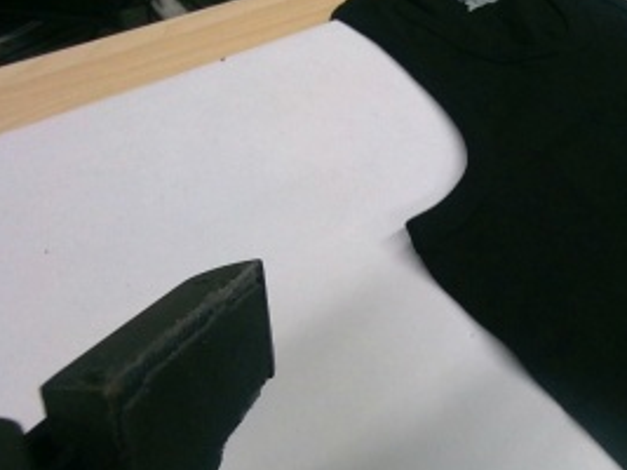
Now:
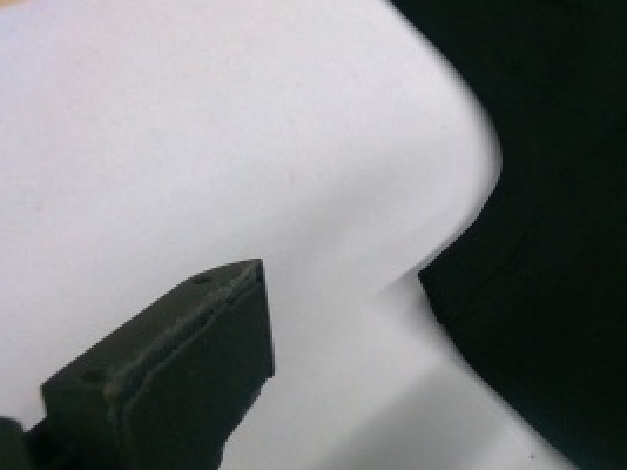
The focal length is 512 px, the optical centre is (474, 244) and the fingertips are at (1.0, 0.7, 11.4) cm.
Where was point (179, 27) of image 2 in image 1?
[266, 86]
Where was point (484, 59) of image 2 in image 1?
[463, 103]
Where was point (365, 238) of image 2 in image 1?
[374, 207]
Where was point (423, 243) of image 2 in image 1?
[411, 209]
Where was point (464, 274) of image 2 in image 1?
[435, 228]
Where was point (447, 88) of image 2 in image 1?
[437, 121]
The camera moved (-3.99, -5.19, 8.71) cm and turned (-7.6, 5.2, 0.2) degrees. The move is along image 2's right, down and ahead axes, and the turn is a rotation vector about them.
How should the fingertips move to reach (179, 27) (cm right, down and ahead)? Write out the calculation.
In image 1: (266, 86)
Lens distortion: small
Corrected for the turn = (266, 86) rotated by (7.6, -5.2, -0.2) degrees = (196, 0)
Disparity in y = 0 − 27 = -27 px
Pixels from centre = 0 − 244 = -244 px
Depth = (focal length × move down − pixels from centre × move ahead) / disparity = (512 × (-5.19) − (-244) × 8.71) / (-27) = (-2657.28 − (-2125.24)) / (-27) = -532.04 / (-27) = 19.7 cm
Right of the camera = (x − centre x) × depth / focal length = (179 − 474) × 19.7 / 512 = -11.4 cm
Down from the camera = (y − centre y) × depth / focal length = (27 − 244) × 19.7 / 512 = -8.3 cm
Offset = (right, down, depth) − fingertips = (-11.4, -8.3, 19.7) − (1.0, 0.7, 11.4) = (-12.4, -9.0, 8.3) cm
Between the fingers? no
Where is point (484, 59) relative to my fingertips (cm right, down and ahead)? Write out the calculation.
In image 1: (463, 103)
Lens distortion: small
Corrected for the turn = (463, 103) rotated by (7.6, -5.2, -0.2) degrees = (414, 26)
Disparity in x = 414 − 484 = -70 px
Pixels from centre = 414 − 474 = -60 px
Depth = (focal length × move right − pixels from centre × move ahead) / disparity = (512 × (-3.99) − (-60) × 8.71) / (-70) = (-2042.88 − (-522.6)) / (-70) = -1520.28 / (-70) = 21.7 cm
Right of the camera = (x − centre x) × depth / focal length = (484 − 474) × 21.7 / 512 = 0.4 cm
Down from the camera = (y − centre y) × depth / focal length = (59 − 244) × 21.7 / 512 = -7.8 cm
Offset = (right, down, depth) − fingertips = (0.4, -7.8, 21.7) − (1.0, 0.7, 11.4) = (-0.6, -8.5, 10.3) cm
Between the fingers? no
